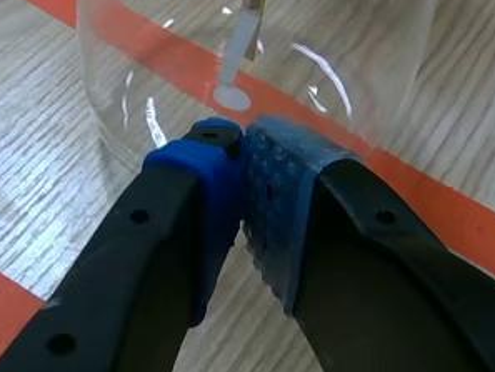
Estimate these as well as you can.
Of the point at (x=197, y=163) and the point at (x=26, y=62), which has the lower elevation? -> The point at (x=26, y=62).
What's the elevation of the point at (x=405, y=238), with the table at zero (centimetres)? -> ~9.0 cm.
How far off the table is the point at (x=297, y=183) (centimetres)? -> ~7.9 cm.
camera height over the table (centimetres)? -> ~16.6 cm.
